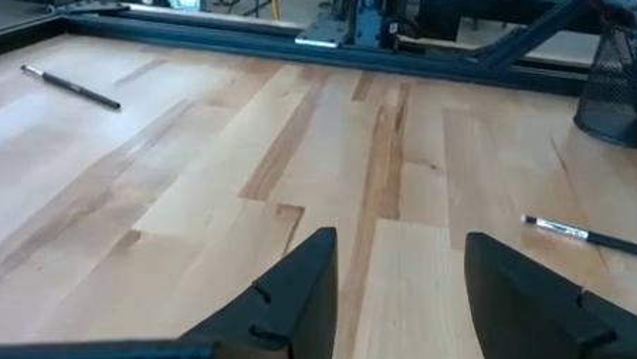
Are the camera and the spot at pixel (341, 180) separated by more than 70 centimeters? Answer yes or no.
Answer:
No
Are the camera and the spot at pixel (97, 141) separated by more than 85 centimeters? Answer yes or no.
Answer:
No
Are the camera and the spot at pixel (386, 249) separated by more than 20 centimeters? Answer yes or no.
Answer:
Yes
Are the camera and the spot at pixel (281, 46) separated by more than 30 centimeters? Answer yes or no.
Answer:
Yes
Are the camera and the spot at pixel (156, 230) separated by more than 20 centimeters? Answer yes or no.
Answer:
Yes
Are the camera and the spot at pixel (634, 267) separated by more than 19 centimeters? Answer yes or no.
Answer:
Yes
